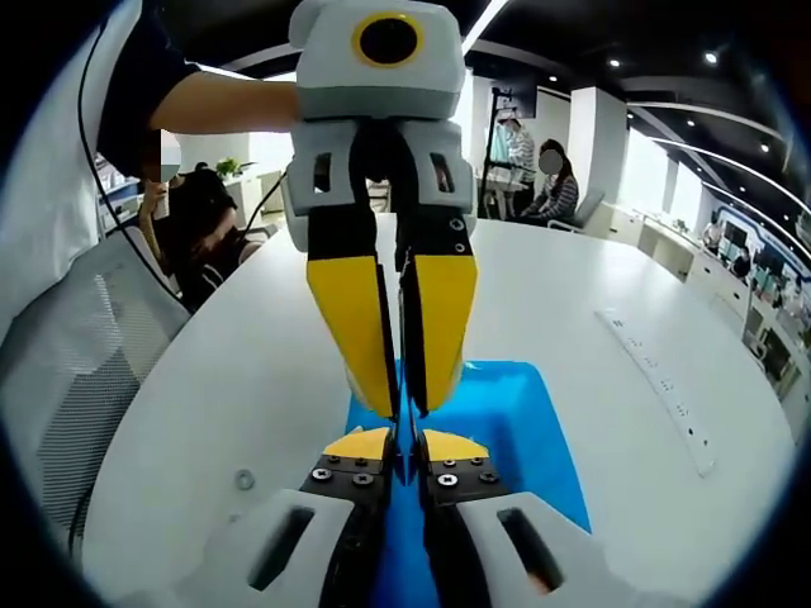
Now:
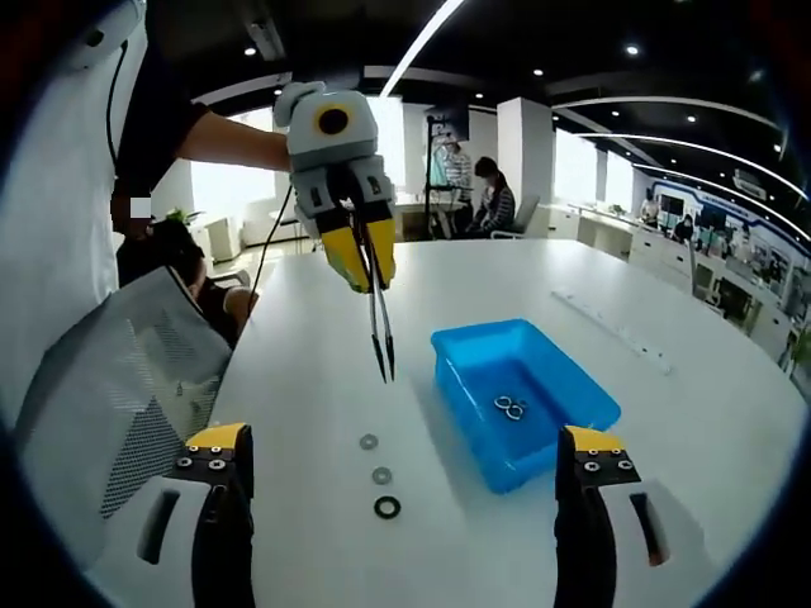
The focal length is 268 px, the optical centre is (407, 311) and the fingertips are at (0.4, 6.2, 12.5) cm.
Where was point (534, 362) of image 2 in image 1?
[522, 431]
